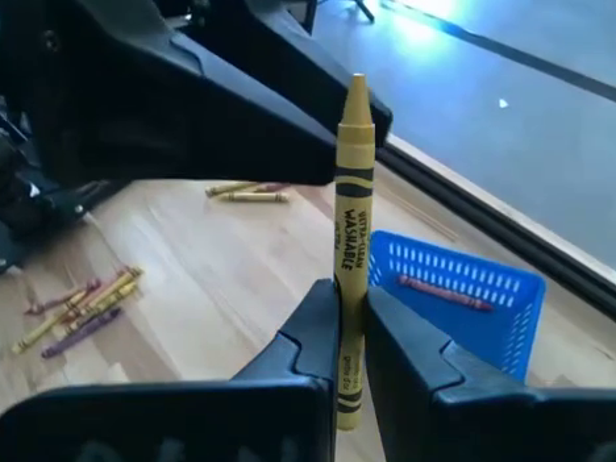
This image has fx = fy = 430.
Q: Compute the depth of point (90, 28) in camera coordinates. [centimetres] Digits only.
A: 9.6
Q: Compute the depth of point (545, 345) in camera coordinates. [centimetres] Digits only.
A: 36.4
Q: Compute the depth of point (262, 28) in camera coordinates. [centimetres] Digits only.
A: 12.8
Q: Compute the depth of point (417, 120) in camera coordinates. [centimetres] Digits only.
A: 176.2
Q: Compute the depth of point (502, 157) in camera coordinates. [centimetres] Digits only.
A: 156.1
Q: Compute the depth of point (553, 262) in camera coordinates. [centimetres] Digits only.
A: 39.0
